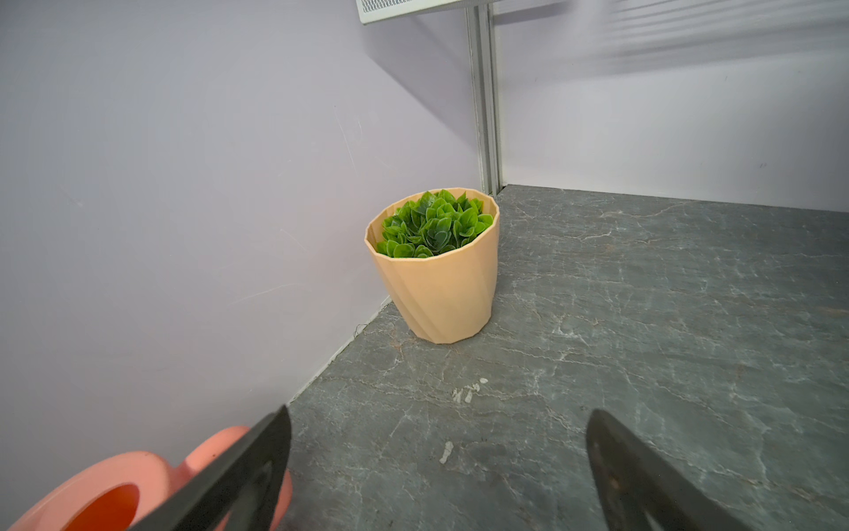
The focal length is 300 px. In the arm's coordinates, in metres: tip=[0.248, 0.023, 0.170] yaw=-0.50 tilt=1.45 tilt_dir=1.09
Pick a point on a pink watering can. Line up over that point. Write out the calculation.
Pink watering can: pixel (92, 491)
Where the gripper would land: below the image
Error right in the image ≈ -0.187 m
Error up in the image ≈ 0.020 m
Image right, in the arm's axes = (cos(yaw), sin(yaw)) = (cos(-0.50), sin(-0.50)) = (0.878, -0.479)
Image up, in the arm's axes = (-sin(yaw), cos(yaw)) = (0.479, 0.878)
Move = error right × image right + error up × image up = -0.187 × (0.878, -0.479) + 0.020 × (0.479, 0.878) = (-0.155, 0.107) m
New position = tip + move = (0.248, 0.023) + (-0.155, 0.107) = (0.093, 0.130) m
Length of the move = √((-0.155)² + 0.107²) = 0.188 m
Lined up before the move (within 0.02 m)? 0.188 ≥ 0.02, so no
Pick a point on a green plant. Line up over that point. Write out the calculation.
Green plant: pixel (437, 275)
Where the gripper would land: below the image
Error right in the image ≈ 0.000 m
Error up in the image ≈ 0.159 m
Image right, in the arm's axes = (cos(yaw), sin(yaw)) = (cos(-0.50), sin(-0.50)) = (0.878, -0.479)
Image up, in the arm's axes = (-sin(yaw), cos(yaw)) = (0.479, 0.878)
Move = error right × image right + error up × image up = 0.000 × (0.878, -0.479) + 0.159 × (0.479, 0.878) = (0.076, 0.140) m
New position = tip + move = (0.248, 0.023) + (0.076, 0.140) = (0.324, 0.163) m
Length of the move = √(0.076² + 0.140²) = 0.159 m
Lined up before the move (within 0.02 m)? 0.159 ≥ 0.02, so no
